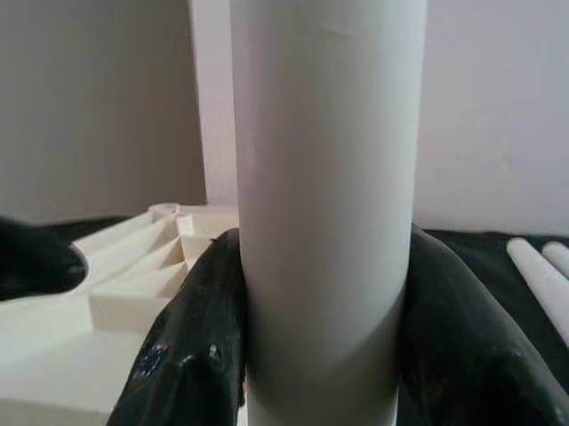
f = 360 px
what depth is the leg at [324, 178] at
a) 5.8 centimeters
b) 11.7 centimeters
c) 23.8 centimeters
a) 5.8 centimeters
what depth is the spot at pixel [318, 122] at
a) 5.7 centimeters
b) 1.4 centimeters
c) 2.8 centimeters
a) 5.7 centimeters
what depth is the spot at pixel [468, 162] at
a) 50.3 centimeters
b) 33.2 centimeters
a) 50.3 centimeters
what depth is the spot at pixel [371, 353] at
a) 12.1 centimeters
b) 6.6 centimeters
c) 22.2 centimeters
b) 6.6 centimeters
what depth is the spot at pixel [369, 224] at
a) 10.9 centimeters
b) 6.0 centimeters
b) 6.0 centimeters
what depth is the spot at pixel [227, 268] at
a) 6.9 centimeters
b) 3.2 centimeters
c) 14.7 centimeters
a) 6.9 centimeters
